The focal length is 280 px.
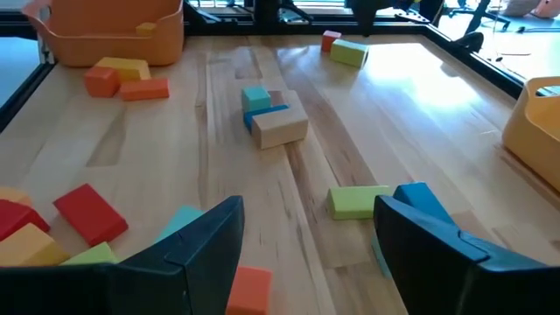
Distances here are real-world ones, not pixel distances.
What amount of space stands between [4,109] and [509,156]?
2.065ft

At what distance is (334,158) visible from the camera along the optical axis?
13.02 inches

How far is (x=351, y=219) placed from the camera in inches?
10.64

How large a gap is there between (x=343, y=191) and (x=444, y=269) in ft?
0.69

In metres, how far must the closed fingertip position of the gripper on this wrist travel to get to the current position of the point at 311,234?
0.15

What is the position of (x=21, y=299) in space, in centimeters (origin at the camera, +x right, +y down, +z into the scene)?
(-3.4, 1.8, 3.7)

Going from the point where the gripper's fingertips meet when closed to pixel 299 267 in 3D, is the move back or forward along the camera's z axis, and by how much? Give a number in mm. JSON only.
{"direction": "forward", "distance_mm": 123}

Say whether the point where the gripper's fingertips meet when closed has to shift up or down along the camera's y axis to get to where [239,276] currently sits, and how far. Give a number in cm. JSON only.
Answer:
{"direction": "down", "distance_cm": 6.2}

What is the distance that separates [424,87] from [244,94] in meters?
0.31

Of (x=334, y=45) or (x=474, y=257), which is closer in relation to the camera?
(x=474, y=257)

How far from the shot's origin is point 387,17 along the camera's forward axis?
68.3 centimetres

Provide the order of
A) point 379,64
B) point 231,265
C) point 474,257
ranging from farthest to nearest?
point 379,64 > point 231,265 > point 474,257

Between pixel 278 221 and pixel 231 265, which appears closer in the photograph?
pixel 231 265

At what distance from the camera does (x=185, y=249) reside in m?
0.07

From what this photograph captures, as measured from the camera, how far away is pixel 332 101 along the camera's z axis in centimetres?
42.0

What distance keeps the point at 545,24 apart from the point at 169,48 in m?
4.79

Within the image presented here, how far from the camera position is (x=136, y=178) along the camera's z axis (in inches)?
11.24

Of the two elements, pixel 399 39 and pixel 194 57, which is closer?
pixel 194 57

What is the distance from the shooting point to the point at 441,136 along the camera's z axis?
14.93 inches

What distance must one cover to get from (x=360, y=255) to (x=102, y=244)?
8.11 inches

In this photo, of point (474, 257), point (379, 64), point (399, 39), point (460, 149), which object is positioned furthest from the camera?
point (399, 39)

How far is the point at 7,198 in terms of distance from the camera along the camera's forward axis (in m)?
0.23

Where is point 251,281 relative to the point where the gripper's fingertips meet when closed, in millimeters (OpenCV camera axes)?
(-34, 66, 85)

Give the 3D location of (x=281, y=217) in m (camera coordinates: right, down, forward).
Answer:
(-0.005, 0.055, 0.266)

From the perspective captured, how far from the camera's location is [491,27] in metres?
3.30

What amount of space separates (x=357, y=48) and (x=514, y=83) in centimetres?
26.7

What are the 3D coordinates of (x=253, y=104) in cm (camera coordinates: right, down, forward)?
(-4.1, -6.6, 35.4)
